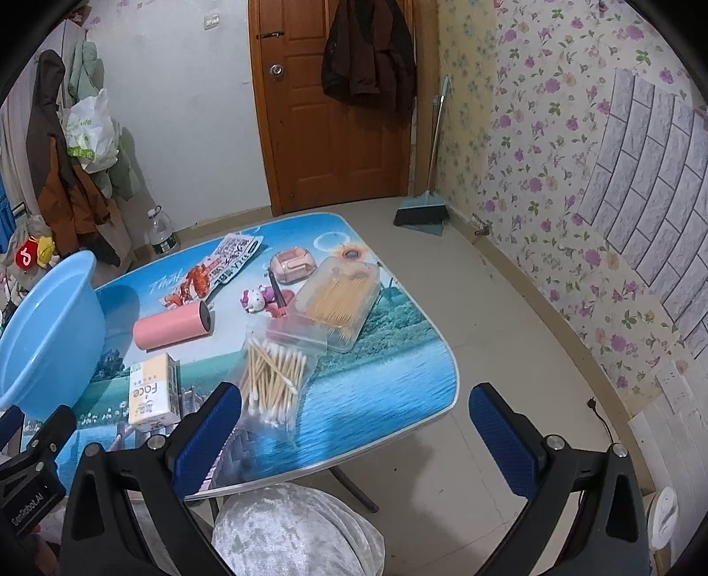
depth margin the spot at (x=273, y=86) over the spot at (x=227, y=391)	96.3 centimetres
